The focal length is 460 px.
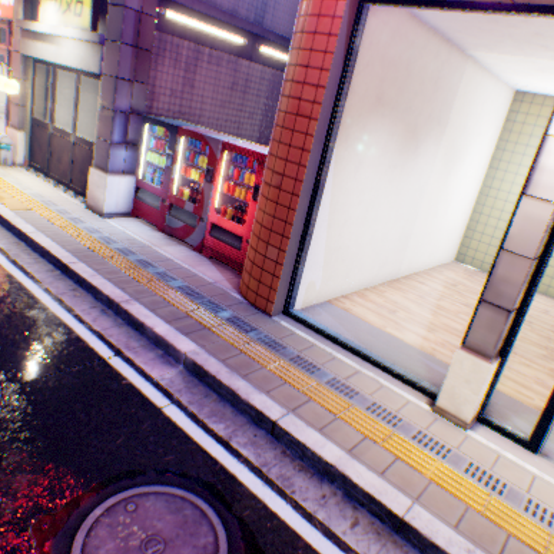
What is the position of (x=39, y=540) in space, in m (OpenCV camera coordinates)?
(-1.58, 1.75, 3.14)

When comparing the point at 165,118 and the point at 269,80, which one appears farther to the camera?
the point at 269,80

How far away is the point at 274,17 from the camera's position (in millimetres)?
10503

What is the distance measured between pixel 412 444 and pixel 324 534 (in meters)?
1.39

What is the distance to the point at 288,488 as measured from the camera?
3.99 meters

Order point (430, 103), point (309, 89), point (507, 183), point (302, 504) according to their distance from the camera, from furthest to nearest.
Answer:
point (507, 183), point (430, 103), point (309, 89), point (302, 504)

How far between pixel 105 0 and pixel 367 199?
6.20m

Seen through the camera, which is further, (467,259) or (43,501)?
(467,259)

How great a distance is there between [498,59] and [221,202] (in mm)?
5397

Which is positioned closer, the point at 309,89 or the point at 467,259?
the point at 309,89

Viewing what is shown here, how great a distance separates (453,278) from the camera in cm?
1066

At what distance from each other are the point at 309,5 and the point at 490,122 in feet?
22.1

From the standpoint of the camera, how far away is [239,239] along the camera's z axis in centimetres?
772

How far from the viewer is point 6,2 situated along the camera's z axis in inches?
426

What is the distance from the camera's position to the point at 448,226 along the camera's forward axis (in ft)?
36.3

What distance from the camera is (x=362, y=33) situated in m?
5.63

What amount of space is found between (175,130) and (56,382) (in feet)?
17.2

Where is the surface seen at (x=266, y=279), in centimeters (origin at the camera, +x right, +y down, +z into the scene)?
(-14, 3, 650)

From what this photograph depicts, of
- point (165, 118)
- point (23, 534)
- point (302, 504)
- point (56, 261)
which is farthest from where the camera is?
point (165, 118)

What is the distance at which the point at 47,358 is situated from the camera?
4948 millimetres

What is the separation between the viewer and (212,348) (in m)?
5.45

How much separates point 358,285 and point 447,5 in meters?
4.80

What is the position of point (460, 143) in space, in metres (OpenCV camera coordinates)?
(3.88, -2.83, 9.53)
